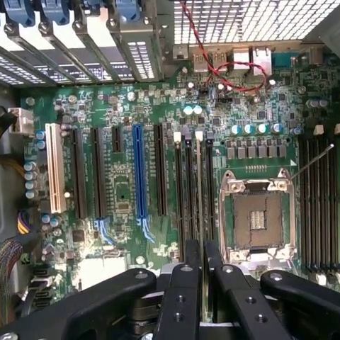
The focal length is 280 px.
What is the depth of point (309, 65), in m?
0.27
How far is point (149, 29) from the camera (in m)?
0.17
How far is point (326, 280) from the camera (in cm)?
27.5
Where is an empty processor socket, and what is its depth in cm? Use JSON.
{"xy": [258, 219], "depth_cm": 28.4}
